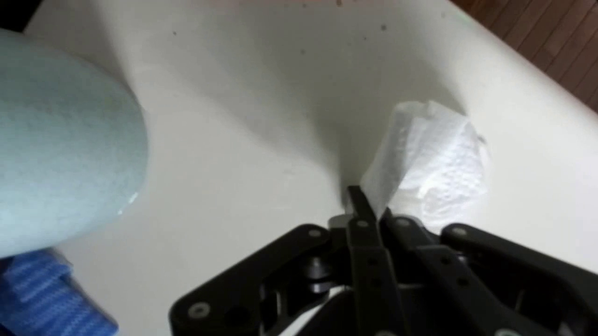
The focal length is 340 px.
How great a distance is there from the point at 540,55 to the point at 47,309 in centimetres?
105.8

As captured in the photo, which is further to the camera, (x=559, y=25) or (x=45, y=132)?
(x=559, y=25)

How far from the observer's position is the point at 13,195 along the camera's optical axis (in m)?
0.105

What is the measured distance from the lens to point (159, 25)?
16.8 centimetres

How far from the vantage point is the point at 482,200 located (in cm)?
17.8

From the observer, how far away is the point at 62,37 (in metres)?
0.168

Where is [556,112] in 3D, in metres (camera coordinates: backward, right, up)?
(-0.175, 0.131, 0.029)

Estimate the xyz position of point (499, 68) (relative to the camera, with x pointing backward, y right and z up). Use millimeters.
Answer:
(-173, 100, 51)

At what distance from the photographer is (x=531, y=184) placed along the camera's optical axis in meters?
0.178

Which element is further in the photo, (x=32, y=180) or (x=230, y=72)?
(x=230, y=72)

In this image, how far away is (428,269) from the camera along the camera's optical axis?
95mm

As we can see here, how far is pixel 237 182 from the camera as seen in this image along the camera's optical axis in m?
0.175

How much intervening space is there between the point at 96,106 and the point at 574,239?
0.239 m

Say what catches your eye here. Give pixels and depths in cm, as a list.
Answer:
- white counter [233, 196]: 17.5 cm
- tissue [439, 164]: 15.2 cm
- blue ribbed cloth [52, 299]: 17.1 cm
- pale blue cup [66, 149]: 12.0 cm

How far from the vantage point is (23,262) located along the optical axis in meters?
0.168

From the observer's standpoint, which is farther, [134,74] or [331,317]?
[134,74]

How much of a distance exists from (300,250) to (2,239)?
95mm

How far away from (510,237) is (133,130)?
0.649 feet
